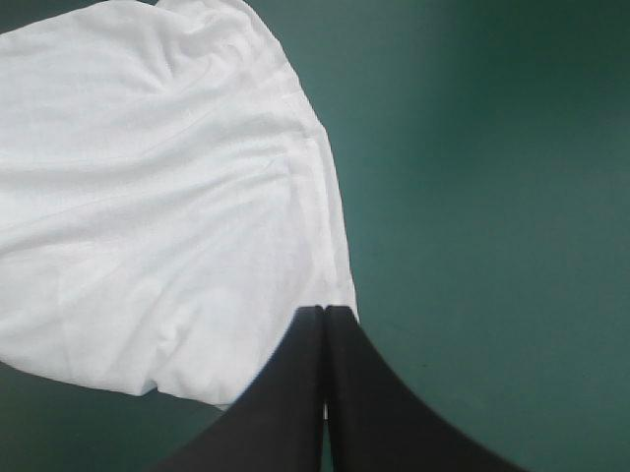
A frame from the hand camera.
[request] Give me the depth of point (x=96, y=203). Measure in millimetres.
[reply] 361 millimeters, roughly.
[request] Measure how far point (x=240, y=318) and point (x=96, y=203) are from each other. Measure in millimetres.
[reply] Just about 137 millimeters.
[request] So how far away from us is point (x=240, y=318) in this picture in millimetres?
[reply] About 341 millimeters.
